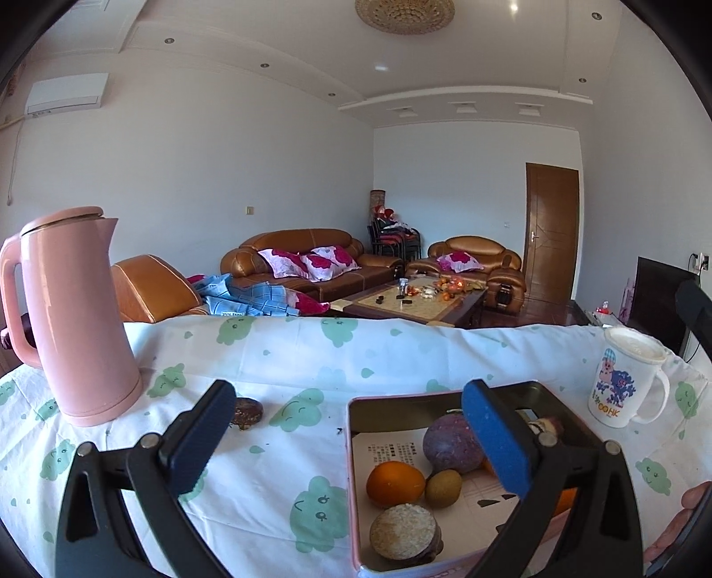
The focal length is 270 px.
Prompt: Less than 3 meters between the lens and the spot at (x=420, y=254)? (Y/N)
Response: N.

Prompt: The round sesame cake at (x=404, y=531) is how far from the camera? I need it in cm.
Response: 10.5 centimeters.

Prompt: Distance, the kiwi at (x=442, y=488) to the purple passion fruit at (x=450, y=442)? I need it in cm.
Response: 3.5 centimeters.

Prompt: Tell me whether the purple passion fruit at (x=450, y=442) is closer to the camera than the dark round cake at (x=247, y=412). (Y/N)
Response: Y.

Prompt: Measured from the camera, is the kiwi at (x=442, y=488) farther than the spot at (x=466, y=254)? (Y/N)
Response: N.

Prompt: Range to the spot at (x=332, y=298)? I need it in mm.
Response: 2422 millimeters.

